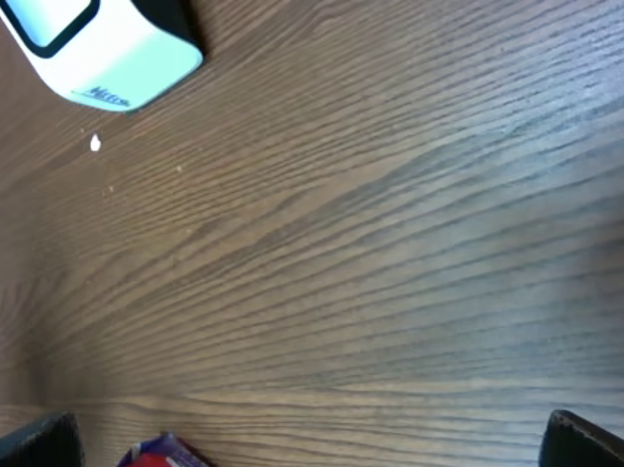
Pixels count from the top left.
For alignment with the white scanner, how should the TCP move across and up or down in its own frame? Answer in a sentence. Correction is 111 mm to the left and 70 mm up.
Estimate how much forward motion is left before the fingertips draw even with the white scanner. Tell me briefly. Something like 212 mm.
